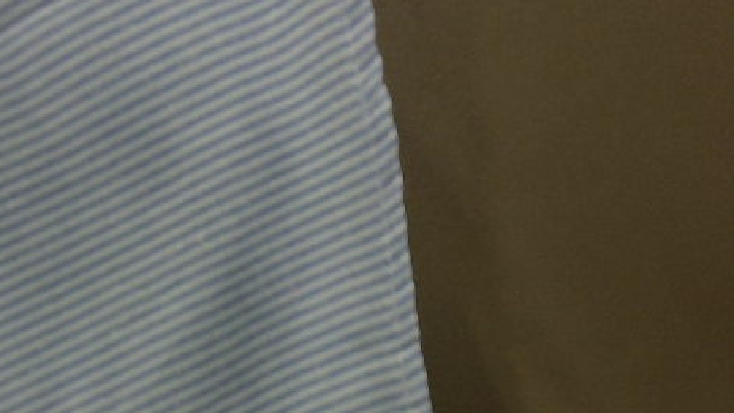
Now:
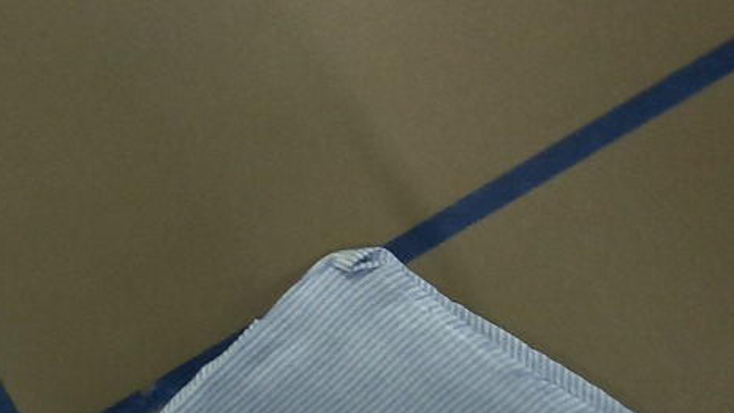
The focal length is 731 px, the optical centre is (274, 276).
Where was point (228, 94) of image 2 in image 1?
out of view
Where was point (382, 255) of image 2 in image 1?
out of view
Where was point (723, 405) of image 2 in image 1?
out of view
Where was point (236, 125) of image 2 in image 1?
out of view
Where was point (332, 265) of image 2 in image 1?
out of view
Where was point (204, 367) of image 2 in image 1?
out of view
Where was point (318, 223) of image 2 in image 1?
out of view
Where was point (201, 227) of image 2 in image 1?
out of view
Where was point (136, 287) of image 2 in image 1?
out of view
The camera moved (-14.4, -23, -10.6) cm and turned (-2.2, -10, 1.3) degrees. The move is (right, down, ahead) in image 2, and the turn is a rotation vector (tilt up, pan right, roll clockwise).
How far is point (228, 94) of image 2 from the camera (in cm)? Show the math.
Same point in image 1: out of view, so can't triangulate
Depth: about 26.5 cm
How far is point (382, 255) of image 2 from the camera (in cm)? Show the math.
Same point in image 1: out of view, so can't triangulate
Depth: about 25.5 cm
